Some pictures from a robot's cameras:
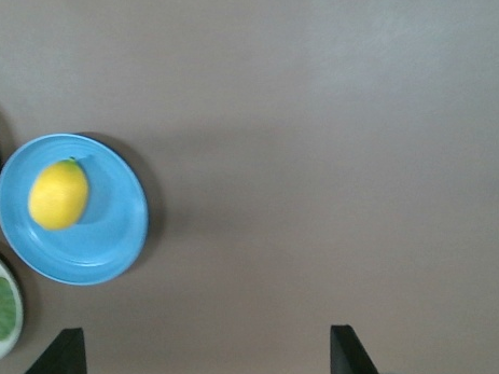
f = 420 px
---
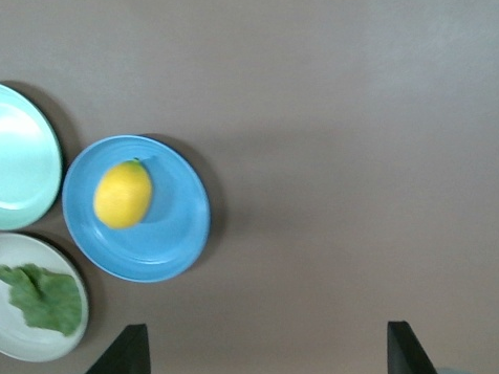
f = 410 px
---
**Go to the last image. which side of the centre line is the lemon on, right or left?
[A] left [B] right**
A

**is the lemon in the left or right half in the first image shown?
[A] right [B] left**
B

